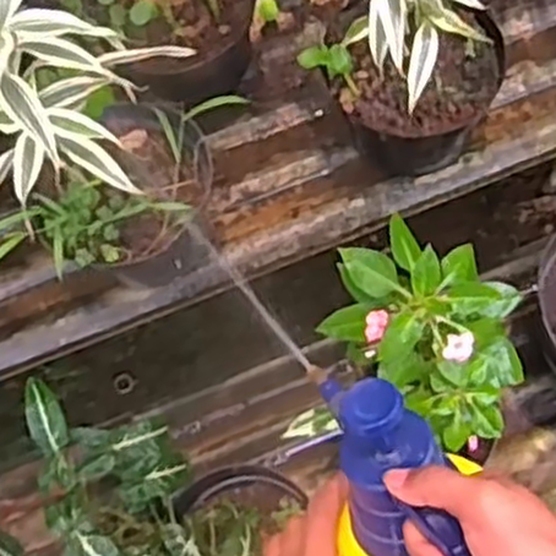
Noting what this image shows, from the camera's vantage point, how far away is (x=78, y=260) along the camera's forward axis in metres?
0.853

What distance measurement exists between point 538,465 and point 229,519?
1.349 ft

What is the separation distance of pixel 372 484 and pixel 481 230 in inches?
51.27

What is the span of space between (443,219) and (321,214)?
0.817 metres

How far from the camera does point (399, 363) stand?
0.856 m

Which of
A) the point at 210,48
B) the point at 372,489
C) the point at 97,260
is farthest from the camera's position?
the point at 210,48

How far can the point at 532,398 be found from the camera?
1183 millimetres

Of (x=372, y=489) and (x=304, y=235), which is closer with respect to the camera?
(x=372, y=489)

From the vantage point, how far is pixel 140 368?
1841mm

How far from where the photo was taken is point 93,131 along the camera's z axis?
77.3 cm

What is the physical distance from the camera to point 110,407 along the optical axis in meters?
1.800

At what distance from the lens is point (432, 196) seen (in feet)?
3.208

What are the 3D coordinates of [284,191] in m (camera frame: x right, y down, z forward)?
(0.008, -0.095, 0.994)

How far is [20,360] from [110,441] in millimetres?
127

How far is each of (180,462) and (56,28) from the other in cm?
49.3

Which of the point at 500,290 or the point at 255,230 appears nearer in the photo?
the point at 500,290

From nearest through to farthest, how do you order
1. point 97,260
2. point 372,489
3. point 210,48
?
point 372,489, point 97,260, point 210,48

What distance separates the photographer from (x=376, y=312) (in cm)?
83.9

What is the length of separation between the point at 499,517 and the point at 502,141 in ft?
2.006

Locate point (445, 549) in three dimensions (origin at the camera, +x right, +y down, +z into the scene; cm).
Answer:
(8.8, 14.1, 47.2)

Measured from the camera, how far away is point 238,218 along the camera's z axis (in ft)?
3.257

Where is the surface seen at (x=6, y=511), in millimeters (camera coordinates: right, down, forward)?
(-351, 303, 1224)
